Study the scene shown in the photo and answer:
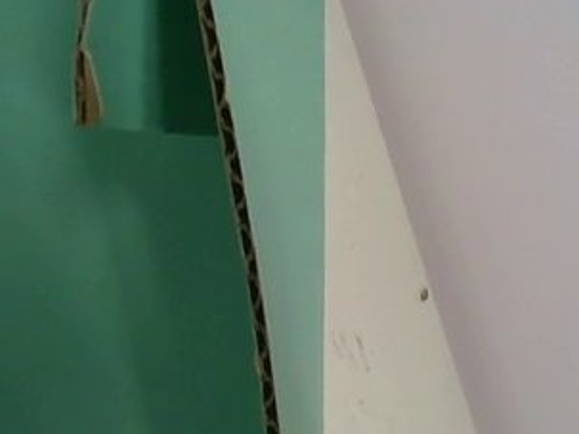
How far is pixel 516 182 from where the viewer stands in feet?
1.484

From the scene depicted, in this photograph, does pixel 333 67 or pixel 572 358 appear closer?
pixel 333 67

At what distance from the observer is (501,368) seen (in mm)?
496

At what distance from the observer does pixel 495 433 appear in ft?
1.691

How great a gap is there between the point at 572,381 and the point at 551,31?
22.0 cm

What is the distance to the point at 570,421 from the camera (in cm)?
48.8

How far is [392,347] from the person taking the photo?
0.429m

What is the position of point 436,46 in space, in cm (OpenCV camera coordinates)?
(8.7, -9.9, 44.8)

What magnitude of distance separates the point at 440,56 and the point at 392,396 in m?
0.201

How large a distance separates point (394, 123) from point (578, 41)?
11.5 centimetres

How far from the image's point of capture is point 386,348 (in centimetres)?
42.0

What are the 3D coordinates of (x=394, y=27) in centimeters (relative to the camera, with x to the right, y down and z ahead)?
(6.3, -11.2, 45.6)

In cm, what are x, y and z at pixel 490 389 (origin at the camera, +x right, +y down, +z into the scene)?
(13.7, 11.8, 50.5)

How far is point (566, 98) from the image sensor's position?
1.399 feet

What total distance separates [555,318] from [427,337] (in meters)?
0.081

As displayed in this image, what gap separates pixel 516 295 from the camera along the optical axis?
1.559 feet

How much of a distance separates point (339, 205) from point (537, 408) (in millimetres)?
214

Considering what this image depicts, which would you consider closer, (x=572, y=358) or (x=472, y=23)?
(x=472, y=23)

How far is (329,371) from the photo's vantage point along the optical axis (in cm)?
34.9

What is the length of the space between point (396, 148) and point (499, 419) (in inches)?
7.95
